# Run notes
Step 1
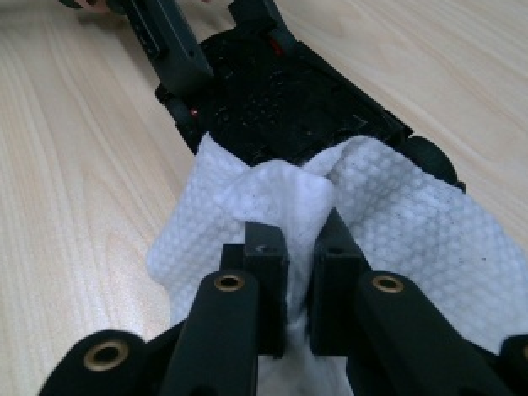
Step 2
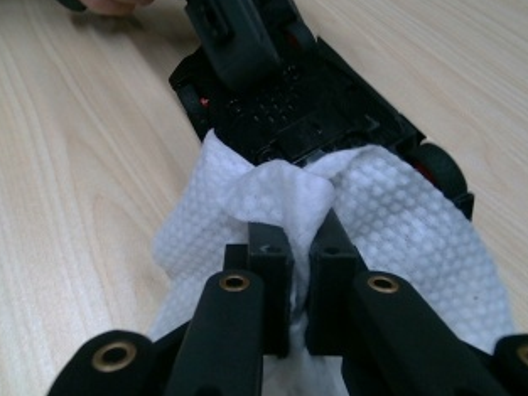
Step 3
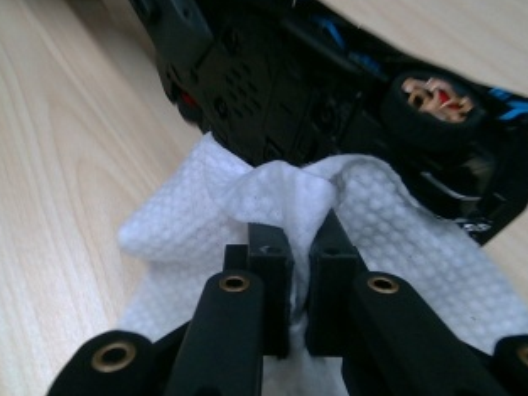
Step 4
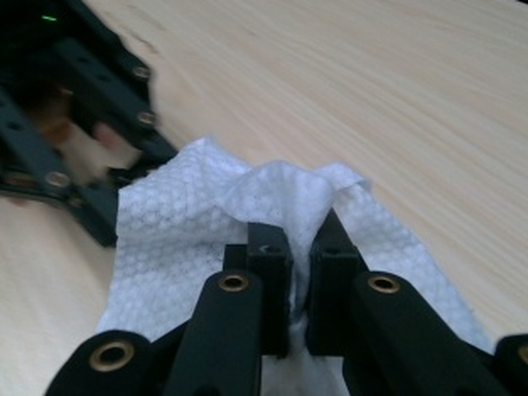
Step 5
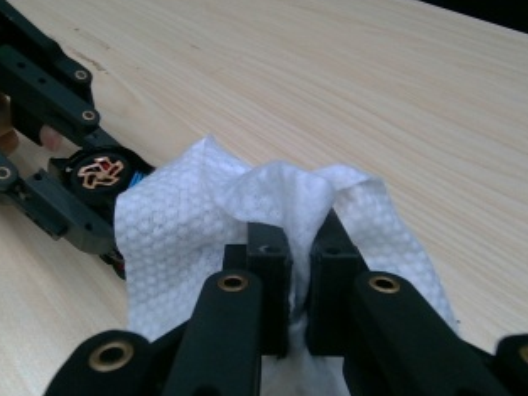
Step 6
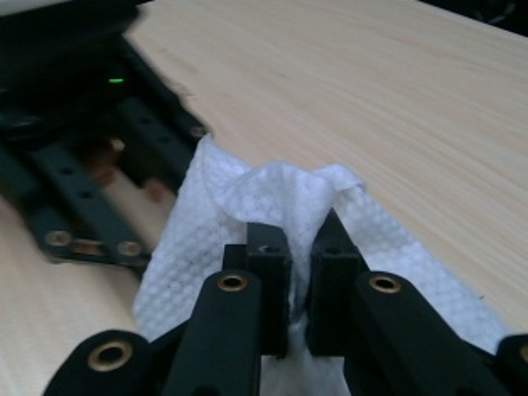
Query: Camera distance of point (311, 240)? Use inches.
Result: Approx. 3.4 in
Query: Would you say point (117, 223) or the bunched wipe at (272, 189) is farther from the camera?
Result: Point (117, 223)
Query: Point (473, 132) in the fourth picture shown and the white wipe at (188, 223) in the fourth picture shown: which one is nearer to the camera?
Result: The white wipe at (188, 223) in the fourth picture shown
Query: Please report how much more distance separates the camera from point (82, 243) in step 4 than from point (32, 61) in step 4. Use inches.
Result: Approx. 1.9 in
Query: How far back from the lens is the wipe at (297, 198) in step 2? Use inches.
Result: Approx. 3.6 in
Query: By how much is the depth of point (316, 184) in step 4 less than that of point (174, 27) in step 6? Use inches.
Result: 11.5 in
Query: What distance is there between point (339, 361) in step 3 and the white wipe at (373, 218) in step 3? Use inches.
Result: Approx. 1.3 in
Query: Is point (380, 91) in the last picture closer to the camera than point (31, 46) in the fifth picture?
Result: No
